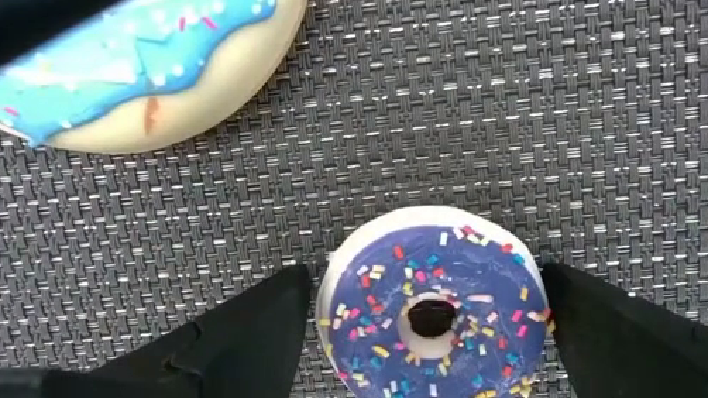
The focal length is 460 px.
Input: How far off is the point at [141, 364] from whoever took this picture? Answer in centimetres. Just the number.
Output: 6.3
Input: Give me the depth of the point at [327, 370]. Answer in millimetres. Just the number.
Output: 115
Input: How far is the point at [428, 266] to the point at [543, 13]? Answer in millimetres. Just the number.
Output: 57
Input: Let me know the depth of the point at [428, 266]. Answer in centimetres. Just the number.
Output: 8.8
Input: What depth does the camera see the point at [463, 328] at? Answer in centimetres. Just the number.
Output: 9.0
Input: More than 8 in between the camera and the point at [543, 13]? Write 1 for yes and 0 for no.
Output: 0
